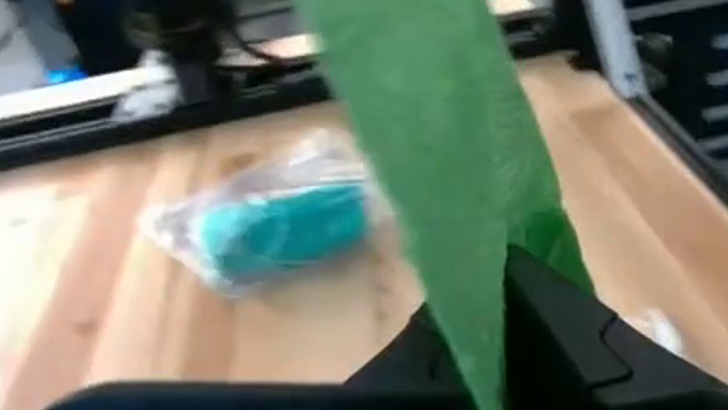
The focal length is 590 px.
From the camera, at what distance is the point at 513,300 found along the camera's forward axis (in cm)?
8.4

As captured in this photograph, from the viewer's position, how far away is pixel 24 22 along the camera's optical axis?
2179mm

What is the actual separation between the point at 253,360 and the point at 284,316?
0.032m

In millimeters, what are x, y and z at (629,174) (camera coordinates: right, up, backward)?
(189, 21, -397)

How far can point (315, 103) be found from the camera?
569 mm

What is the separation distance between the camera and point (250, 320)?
0.371 meters

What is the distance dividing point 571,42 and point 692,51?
0.136 meters

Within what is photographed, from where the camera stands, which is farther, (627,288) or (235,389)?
(627,288)

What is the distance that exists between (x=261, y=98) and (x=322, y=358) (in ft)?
0.997

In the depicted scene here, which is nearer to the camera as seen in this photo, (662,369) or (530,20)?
(662,369)

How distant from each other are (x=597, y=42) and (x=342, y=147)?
25.0cm

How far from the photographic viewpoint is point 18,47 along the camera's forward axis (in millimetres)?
3172

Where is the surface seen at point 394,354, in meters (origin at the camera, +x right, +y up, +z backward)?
(0.004, -0.016, -0.066)

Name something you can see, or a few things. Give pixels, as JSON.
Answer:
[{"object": "green strip", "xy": [398, 111]}]

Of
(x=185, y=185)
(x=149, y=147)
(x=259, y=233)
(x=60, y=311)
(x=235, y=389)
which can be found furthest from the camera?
(x=149, y=147)

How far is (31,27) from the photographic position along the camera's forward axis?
2.192 metres

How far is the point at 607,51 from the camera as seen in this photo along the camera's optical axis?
1.583 feet

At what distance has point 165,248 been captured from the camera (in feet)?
1.462
